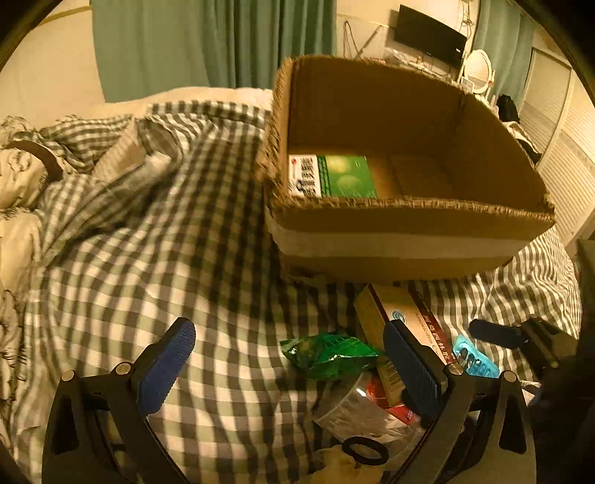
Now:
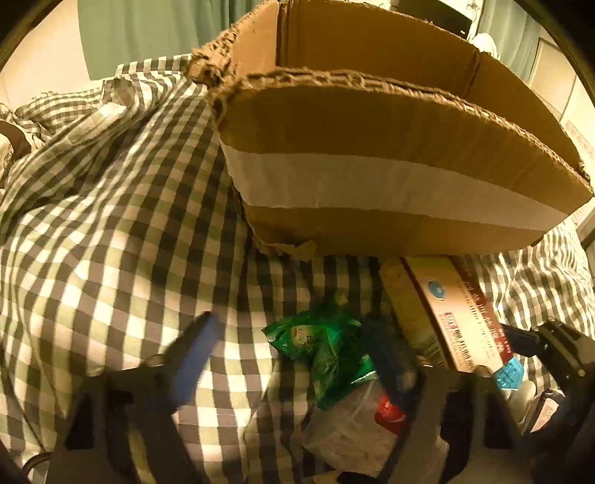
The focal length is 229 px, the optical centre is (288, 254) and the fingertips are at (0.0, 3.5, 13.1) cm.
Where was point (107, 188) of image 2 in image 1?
[157, 225]
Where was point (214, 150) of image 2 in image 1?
[243, 197]
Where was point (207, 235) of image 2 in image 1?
[243, 267]
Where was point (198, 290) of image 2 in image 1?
[239, 307]
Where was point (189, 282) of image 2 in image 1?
[233, 301]
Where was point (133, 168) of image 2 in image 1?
[178, 209]
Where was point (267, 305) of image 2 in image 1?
[286, 318]
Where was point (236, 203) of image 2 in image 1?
[265, 243]
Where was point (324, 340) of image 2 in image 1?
[323, 348]
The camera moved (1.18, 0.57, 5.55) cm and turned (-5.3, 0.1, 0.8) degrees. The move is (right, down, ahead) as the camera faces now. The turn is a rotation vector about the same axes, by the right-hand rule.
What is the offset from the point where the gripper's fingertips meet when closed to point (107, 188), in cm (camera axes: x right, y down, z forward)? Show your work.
In image 1: (157, 225)
Lens distortion: too large to triangulate
Depth by eye ≈ 11.9 cm
Right of the camera ≈ -12.9 cm
Down from the camera ≈ -4.7 cm
Offset = (right, down, depth) - fingertips = (-12.9, -4.7, 11.9) - (0.0, 3.5, 13.1) = (-12.9, -8.2, -1.2) cm
If I closed now, would that point be between the fingertips? no
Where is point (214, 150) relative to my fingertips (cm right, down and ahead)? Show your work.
In image 1: (243, 197)
Lens distortion: too large to triangulate
Depth by eye ≈ 16.2 cm
Right of the camera ≈ -5.9 cm
Down from the camera ≈ -8.3 cm
Offset = (right, down, depth) - fingertips = (-5.9, -8.3, 16.2) - (0.0, 3.5, 13.1) = (-5.9, -11.8, 3.1) cm
If I closed now, would that point be between the fingertips? no
